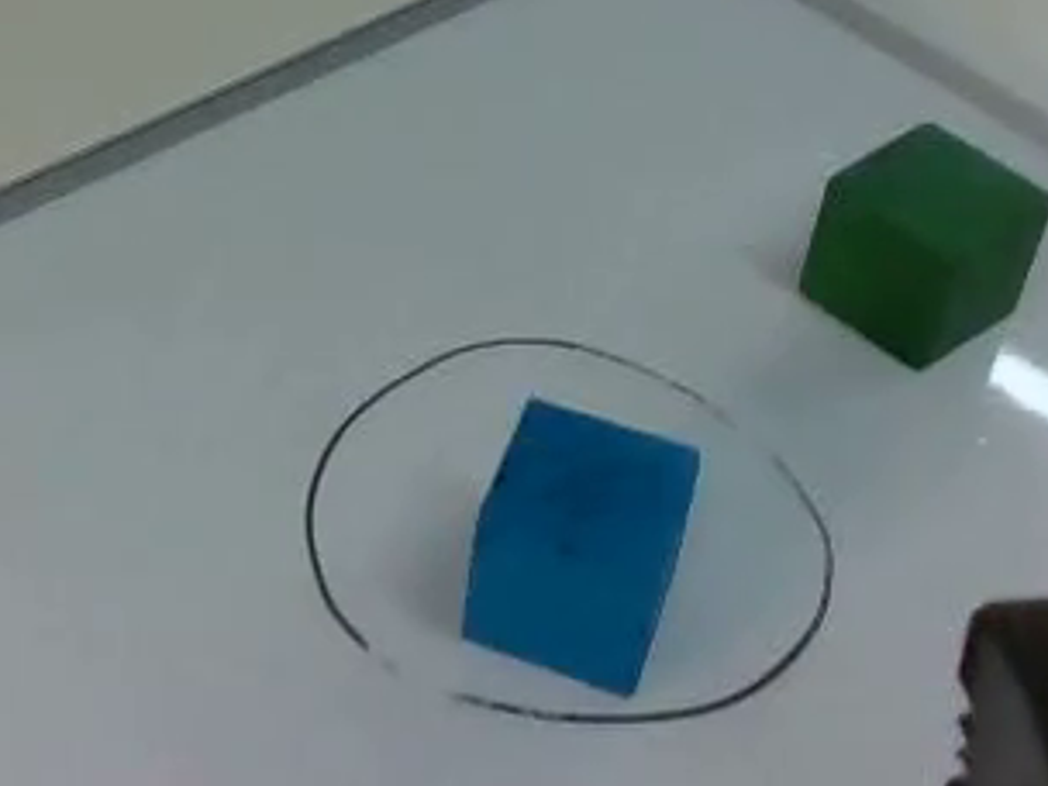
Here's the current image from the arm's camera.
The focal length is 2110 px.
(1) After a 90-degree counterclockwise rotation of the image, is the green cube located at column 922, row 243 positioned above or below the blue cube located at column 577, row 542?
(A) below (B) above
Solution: (B)
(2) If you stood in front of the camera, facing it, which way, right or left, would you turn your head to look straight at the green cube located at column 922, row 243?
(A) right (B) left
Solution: (B)
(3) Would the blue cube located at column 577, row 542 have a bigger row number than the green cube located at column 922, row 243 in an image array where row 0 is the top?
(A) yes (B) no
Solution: (A)
